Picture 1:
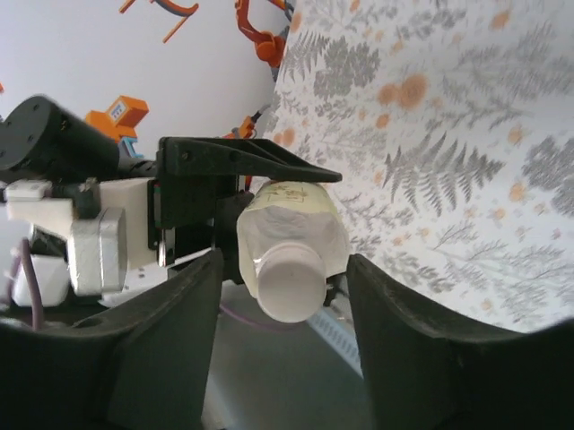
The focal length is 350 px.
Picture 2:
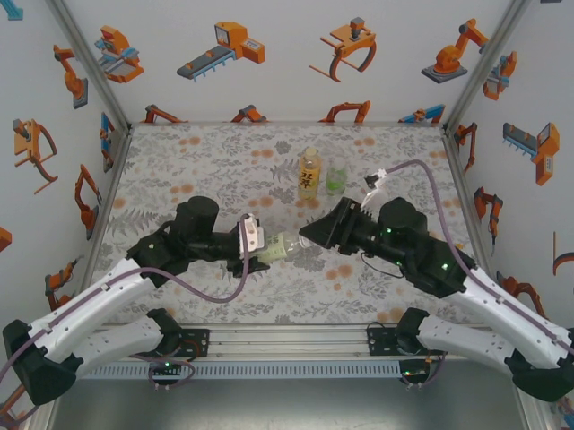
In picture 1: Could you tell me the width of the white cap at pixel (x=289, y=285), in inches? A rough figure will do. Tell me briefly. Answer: Close to 1 inch.
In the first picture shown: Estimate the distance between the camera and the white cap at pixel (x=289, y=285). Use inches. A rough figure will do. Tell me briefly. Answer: Around 6 inches.
